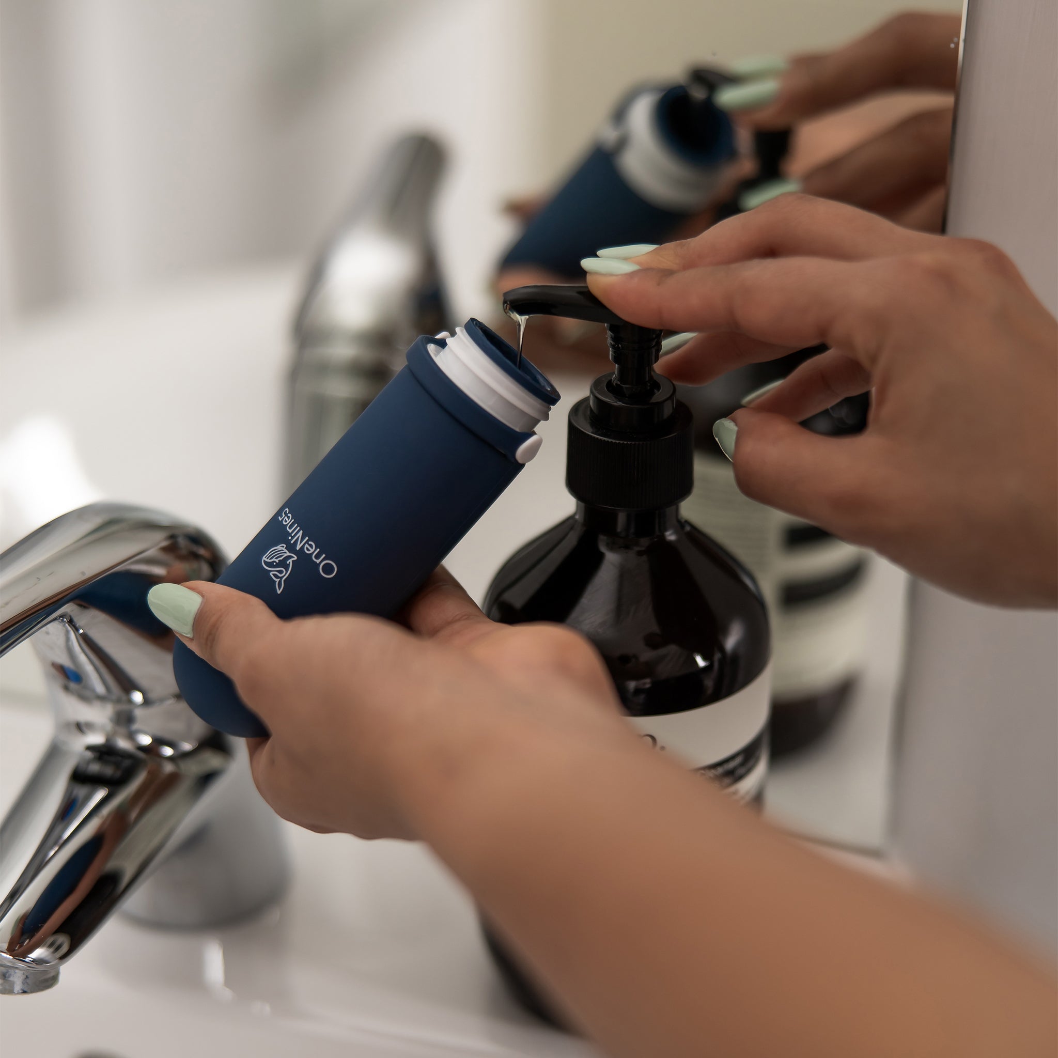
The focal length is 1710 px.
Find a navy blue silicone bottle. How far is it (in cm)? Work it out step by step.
Pixel: (386, 497)
Edges: (189, 703), (516, 355)
Span in pixels = √((516 - 189)² + (703 - 355)²) = 478 px
Real span ≈ 12.4 cm
Distance from the camera = focal length × real span / span in pixels = 1710 × 12.4 / 478 = 44.4 cm
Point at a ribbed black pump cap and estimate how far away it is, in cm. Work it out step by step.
Pixel: (620, 413)
Edges: (567, 285), (658, 508)
Span in pixels = √((658 - 567)² + (508 - 285)²) = 241 px
Real span ≈ 6.6 cm
Distance from the camera = focal length × real span / span in pixels = 1710 × 6.6 / 241 = 46.8 cm
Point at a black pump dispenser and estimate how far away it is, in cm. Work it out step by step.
Pixel: (642, 577)
Edges: (558, 1021), (579, 285)
Span in pixels = √((579 - 558)² + (1021 - 285)²) = 736 px
Real span ≈ 20.9 cm
Distance from the camera = focal length × real span / span in pixels = 1710 × 20.9 / 736 = 48.6 cm
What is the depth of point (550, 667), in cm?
41.2
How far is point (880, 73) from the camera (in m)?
0.58
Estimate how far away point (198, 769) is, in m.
0.55
